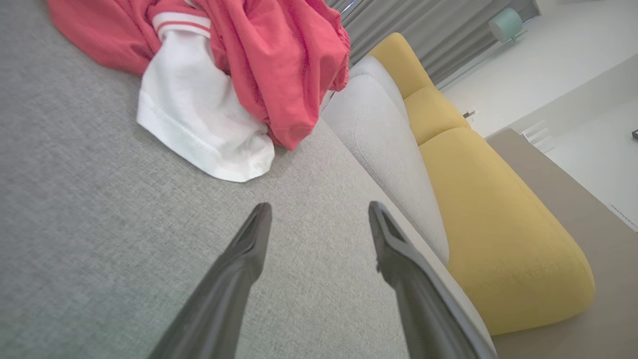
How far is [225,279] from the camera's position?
6.9cm

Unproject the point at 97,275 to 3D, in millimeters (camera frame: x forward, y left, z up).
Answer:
(105, 99, -38)

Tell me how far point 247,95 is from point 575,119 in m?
2.289

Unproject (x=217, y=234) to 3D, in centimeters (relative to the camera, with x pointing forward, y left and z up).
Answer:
(15.3, 6.5, -2.8)

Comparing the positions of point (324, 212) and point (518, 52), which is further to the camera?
point (518, 52)

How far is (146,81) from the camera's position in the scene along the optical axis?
5.63 inches

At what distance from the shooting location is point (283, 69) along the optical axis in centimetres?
17.1

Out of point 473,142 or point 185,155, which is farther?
point 473,142

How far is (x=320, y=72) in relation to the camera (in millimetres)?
195

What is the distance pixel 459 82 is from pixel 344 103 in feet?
8.603

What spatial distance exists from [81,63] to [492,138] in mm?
2127

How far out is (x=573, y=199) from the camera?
1.028 meters

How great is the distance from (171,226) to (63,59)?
0.115 meters

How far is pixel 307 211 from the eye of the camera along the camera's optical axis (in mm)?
228

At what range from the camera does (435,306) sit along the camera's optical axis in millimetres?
61

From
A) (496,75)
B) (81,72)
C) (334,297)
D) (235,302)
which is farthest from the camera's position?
(496,75)

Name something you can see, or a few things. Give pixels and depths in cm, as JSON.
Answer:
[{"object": "garment", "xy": [234, 75], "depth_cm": 16.2}]

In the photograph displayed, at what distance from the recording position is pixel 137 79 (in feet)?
0.523
